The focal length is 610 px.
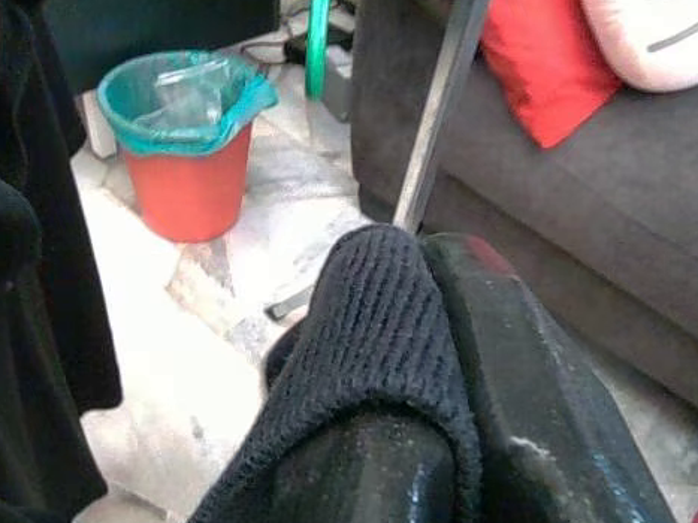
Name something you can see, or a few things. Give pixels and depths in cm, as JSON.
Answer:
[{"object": "black knit cloth", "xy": [378, 325], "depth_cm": 6.4}, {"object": "red bin", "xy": [184, 147], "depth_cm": 86.7}]

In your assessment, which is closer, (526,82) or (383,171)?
(526,82)

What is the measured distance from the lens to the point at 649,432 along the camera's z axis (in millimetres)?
915

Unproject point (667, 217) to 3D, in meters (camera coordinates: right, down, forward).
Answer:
(0.372, -0.052, 0.726)

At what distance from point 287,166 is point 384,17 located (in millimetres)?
415

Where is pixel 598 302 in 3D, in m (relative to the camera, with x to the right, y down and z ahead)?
(0.357, 0.059, 0.883)

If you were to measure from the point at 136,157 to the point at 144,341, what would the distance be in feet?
0.948

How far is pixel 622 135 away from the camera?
73.6 centimetres

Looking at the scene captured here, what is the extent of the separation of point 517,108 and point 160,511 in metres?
0.681

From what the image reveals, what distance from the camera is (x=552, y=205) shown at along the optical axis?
812 mm

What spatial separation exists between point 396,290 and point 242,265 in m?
0.980

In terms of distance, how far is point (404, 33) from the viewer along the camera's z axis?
0.871 m

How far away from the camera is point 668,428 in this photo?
36.39 inches

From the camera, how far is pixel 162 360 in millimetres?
886

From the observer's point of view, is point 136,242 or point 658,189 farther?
point 136,242

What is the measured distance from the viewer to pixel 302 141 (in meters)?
1.283

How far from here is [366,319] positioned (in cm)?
6.5

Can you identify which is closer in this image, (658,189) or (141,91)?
(658,189)
